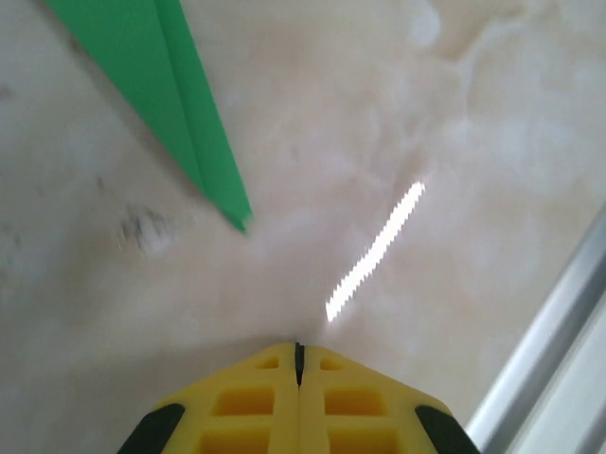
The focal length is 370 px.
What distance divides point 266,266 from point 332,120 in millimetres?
42

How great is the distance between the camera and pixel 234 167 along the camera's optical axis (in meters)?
0.093

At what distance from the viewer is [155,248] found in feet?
0.296

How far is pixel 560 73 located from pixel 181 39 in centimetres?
11.1

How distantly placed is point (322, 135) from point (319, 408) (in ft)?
0.214

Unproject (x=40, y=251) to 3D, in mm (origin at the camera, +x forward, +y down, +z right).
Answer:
(85, 5, -59)

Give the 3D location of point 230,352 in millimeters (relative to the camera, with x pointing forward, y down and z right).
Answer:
(94, 31, -17)

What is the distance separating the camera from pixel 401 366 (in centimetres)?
10.3

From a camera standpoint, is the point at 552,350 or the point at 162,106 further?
the point at 552,350

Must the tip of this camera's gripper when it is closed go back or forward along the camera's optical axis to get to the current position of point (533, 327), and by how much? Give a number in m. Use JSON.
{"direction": "forward", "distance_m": 0.018}

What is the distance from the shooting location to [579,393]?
0.114m

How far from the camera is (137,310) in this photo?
8.9 cm

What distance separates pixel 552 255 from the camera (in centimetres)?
11.3

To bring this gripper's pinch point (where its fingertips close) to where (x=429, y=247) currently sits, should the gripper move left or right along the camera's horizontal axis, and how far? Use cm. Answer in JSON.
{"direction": "right", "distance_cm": 3.6}

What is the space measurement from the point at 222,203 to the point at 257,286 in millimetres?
23

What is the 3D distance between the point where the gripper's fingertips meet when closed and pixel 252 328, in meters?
0.015

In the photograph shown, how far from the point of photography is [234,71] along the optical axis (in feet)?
0.306

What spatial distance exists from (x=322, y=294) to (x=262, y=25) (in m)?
0.071

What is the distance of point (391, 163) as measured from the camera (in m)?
0.102

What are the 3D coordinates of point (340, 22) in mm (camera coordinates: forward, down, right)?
(99, -55, 12)

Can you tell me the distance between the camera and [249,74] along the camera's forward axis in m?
0.094

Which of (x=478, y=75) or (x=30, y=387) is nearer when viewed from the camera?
(x=30, y=387)

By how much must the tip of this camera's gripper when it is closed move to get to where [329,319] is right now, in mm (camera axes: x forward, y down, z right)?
(5, -11, 8)

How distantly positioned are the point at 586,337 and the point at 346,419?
0.326 ft

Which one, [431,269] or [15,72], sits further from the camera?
[431,269]
